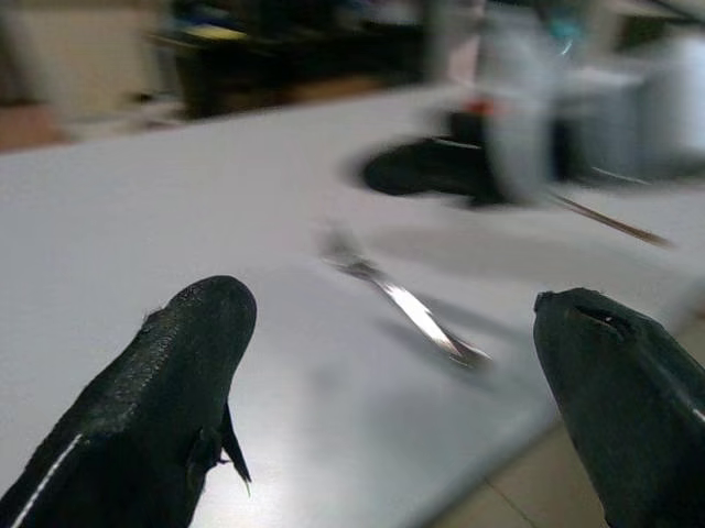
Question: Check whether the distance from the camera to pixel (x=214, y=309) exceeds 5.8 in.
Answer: No

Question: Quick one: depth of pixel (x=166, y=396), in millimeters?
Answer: 63 mm

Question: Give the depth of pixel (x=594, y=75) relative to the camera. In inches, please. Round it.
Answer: 7 in

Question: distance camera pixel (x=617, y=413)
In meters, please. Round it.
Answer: 0.07 m

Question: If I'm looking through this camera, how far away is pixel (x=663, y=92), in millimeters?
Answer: 170 mm

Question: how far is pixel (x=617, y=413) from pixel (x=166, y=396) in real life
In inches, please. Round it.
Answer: 3 in

